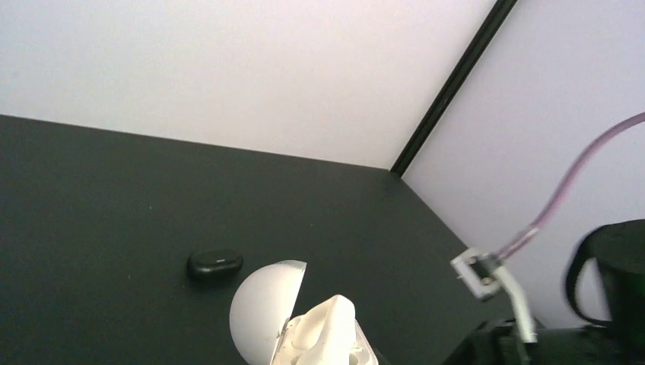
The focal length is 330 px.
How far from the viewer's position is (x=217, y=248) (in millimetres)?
432

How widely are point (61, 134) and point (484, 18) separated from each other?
0.87 meters

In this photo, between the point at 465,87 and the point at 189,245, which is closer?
the point at 189,245

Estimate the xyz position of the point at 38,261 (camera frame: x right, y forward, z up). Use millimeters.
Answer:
(-281, 320, -74)

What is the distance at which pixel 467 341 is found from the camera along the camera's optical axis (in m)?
0.25

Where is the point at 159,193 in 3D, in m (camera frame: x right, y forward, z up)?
(-0.235, 0.466, -0.012)

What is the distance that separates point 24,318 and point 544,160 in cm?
82.1

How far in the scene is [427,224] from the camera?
2.469 feet

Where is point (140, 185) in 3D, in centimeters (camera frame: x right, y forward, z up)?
(-26.1, 46.4, -0.1)

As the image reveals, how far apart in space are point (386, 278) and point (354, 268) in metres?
0.06

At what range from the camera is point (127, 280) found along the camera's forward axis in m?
0.34

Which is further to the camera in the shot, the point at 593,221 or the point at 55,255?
the point at 593,221

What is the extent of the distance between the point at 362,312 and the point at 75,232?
1.175 feet

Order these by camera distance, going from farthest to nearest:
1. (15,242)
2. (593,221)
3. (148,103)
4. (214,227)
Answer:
(593,221)
(148,103)
(214,227)
(15,242)

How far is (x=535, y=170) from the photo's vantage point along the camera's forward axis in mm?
683

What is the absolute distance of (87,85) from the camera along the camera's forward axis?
19.77 inches

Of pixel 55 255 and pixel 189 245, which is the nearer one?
pixel 55 255

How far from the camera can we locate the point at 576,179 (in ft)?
2.05

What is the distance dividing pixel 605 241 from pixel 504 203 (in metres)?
0.57

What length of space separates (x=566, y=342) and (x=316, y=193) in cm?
47.5

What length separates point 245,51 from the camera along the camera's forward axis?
57.3 centimetres

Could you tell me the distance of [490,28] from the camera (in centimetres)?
75.6

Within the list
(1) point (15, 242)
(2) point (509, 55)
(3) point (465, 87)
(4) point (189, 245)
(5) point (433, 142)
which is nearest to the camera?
(1) point (15, 242)
